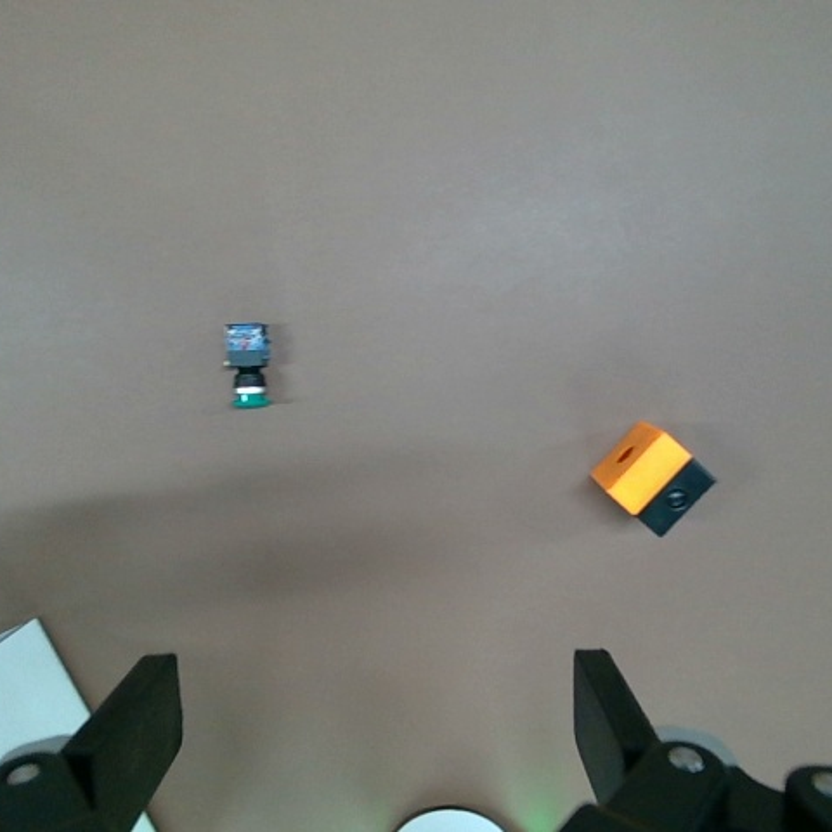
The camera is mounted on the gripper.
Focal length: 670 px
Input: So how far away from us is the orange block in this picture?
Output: 22.8 in
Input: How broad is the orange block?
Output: 2.9 in
